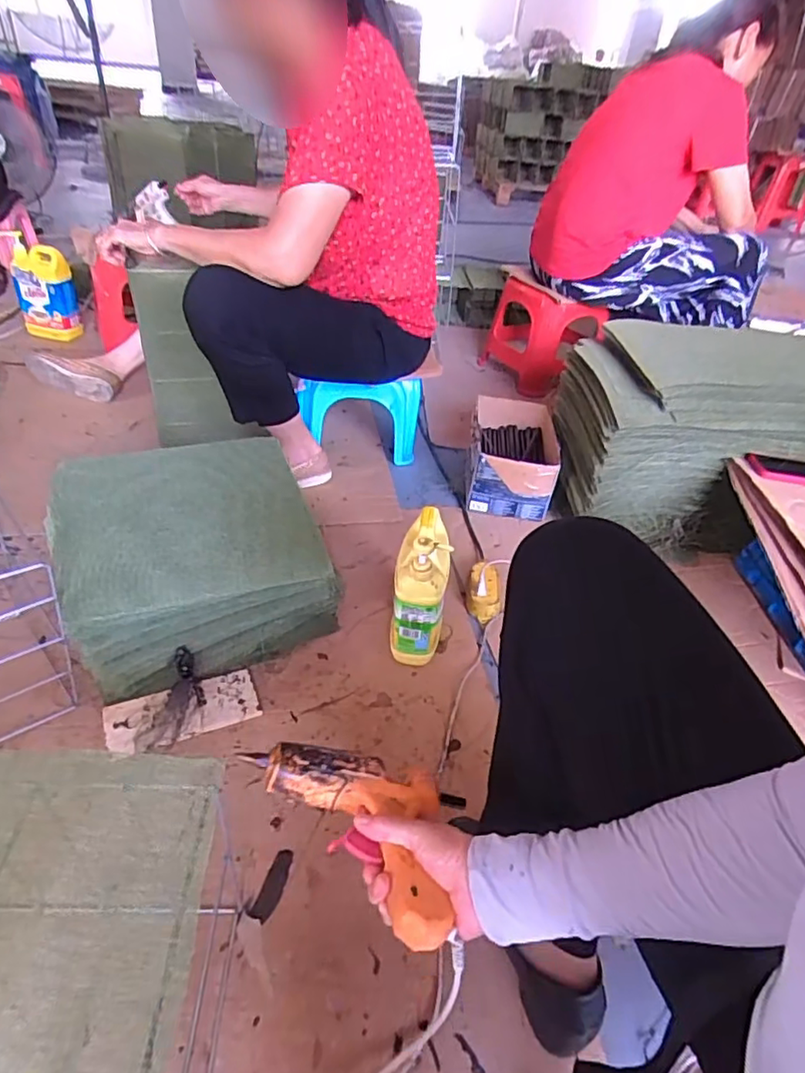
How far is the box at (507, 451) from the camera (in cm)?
131.7
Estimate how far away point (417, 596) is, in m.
0.856
